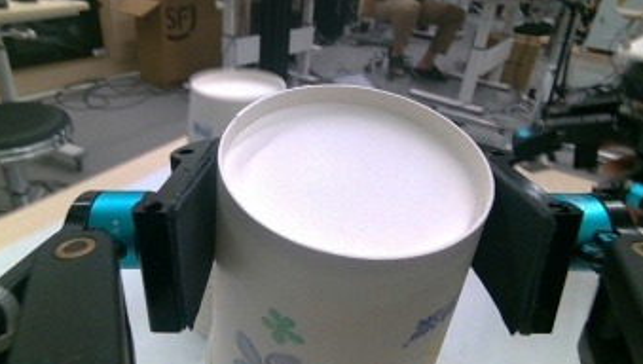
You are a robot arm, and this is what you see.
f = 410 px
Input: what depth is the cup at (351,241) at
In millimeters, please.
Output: 70 mm
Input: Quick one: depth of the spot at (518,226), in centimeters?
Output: 8.0 cm
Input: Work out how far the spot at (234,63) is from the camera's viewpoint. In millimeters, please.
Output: 2137 mm
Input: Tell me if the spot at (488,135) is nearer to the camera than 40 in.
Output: No
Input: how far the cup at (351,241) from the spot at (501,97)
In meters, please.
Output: 3.153 m
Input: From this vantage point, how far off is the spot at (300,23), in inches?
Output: 104.0 in
